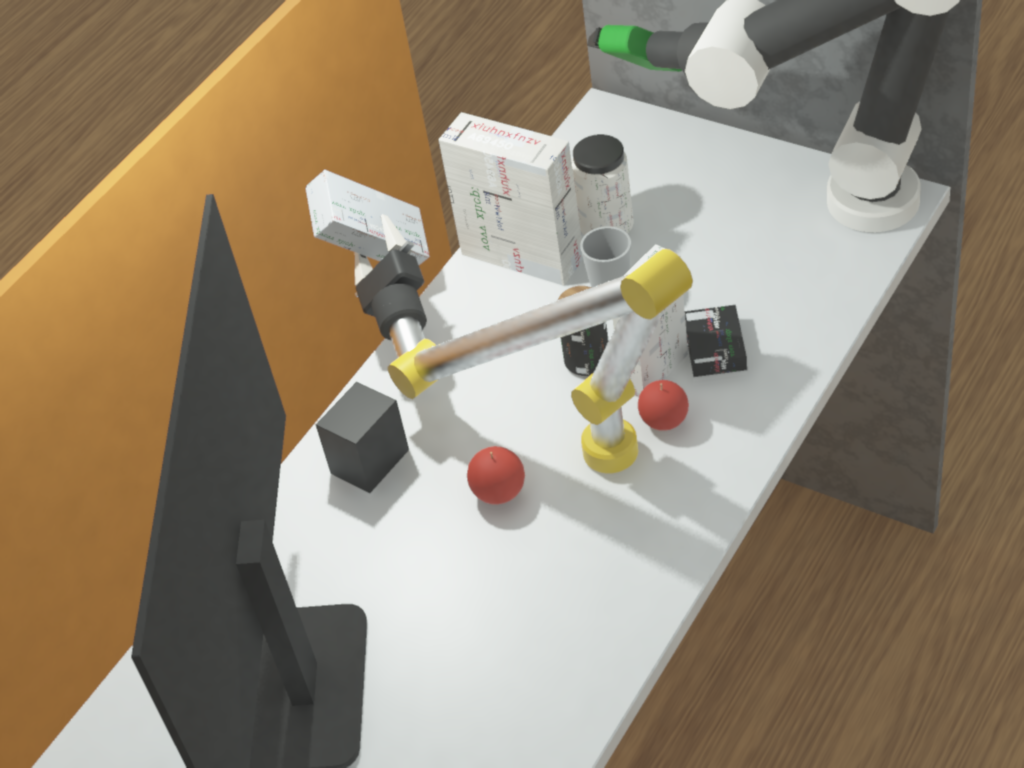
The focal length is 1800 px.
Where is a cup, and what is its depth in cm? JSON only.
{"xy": [606, 254], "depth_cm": 238.7}
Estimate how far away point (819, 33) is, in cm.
219.5
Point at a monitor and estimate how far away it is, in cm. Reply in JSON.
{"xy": [236, 562], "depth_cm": 183.3}
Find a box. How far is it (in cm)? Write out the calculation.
Location: (715, 341)
Opposite edges: (687, 344), (742, 337)
Apparent size = sqrt((742 - 687)**2 + (344 - 337)**2) = 55 px
True size ~ 7.0 cm
Distance from the camera = focal length * true size / apparent size = 1800 * 7.0 / 55 = 229.1 cm
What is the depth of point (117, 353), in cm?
249.2
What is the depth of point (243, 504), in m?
1.891
